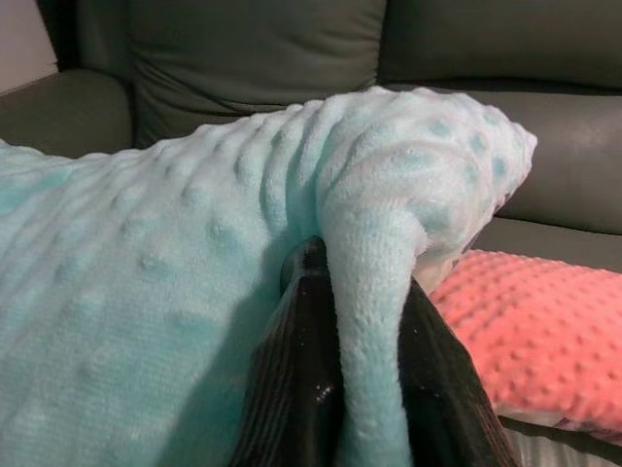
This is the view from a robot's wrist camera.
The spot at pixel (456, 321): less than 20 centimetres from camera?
no

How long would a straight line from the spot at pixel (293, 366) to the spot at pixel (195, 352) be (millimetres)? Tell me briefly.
The spot at pixel (293, 366) and the spot at pixel (195, 352) are 41 millimetres apart.

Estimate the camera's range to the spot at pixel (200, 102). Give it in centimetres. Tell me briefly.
The spot at pixel (200, 102) has a depth from the camera of 74.4 centimetres.

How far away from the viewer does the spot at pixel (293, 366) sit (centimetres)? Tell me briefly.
The distance from the camera to the spot at pixel (293, 366) is 5.8 centimetres.

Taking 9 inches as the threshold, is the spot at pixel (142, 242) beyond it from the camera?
no

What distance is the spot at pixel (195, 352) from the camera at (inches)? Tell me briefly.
Looking through the camera, the spot at pixel (195, 352) is about 3.5 inches away.

